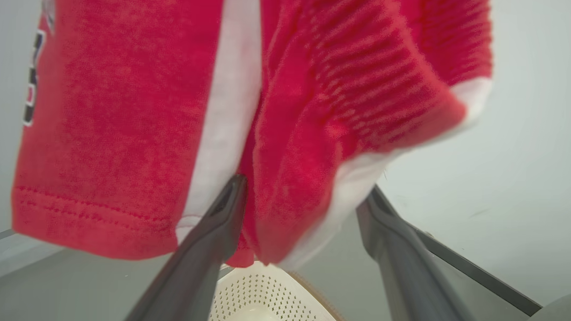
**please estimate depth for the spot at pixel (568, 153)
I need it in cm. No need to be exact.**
44 cm.

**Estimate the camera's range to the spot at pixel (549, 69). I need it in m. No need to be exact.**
0.43 m.

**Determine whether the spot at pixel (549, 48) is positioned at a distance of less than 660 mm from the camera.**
Yes.

